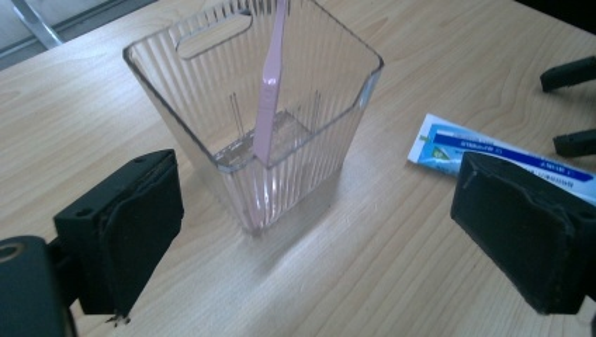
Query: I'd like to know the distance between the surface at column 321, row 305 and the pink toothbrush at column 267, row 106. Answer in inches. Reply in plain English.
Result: The distance from the surface at column 321, row 305 to the pink toothbrush at column 267, row 106 is 5.3 inches.
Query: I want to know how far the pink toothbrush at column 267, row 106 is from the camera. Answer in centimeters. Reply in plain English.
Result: From the lens, the pink toothbrush at column 267, row 106 is about 18.7 centimeters away.
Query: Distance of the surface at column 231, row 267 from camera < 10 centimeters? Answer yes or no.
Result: No
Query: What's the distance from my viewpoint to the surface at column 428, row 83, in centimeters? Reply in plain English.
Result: The z-distance from the camera to the surface at column 428, row 83 is 31.0 centimeters.
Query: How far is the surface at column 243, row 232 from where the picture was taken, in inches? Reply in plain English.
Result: In this image, the depth of the surface at column 243, row 232 is roughly 8.8 inches.
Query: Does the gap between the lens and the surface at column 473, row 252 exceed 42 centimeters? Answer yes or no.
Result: No
